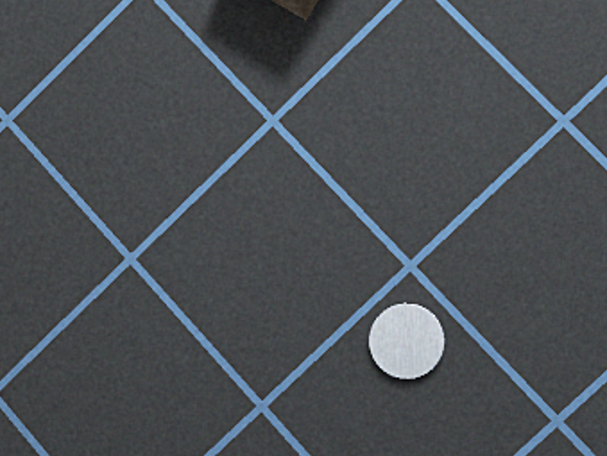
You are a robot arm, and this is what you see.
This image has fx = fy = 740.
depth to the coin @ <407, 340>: 202 mm
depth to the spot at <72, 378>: 223 mm
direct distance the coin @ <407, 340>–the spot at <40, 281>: 111 mm
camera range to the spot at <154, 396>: 217 mm
